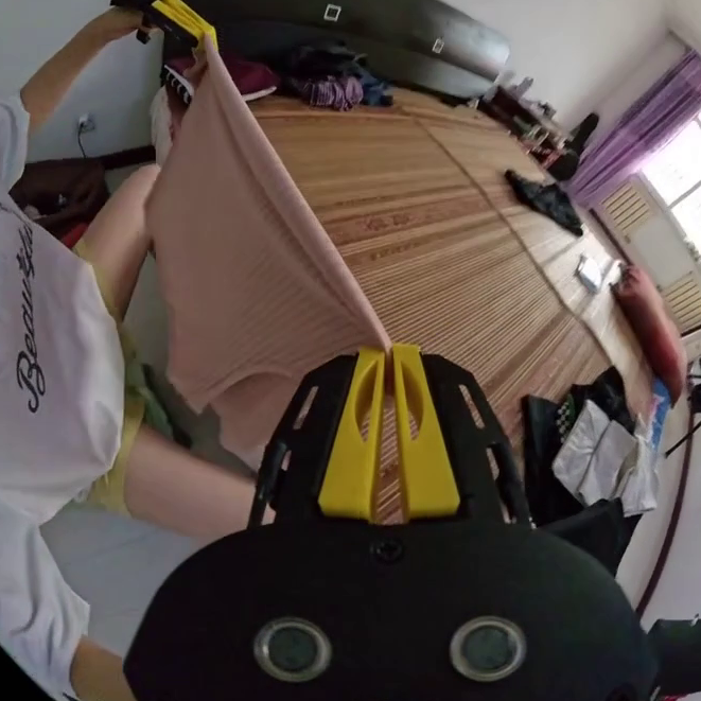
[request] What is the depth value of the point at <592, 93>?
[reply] approximately 2.12 metres
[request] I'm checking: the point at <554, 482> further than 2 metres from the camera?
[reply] no
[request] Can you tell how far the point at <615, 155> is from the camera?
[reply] approximately 2.51 metres
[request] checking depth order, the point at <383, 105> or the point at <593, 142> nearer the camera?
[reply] the point at <383, 105>
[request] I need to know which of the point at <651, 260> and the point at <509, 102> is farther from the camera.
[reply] the point at <651, 260>
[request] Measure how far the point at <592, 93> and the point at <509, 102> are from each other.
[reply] approximately 2.17 metres
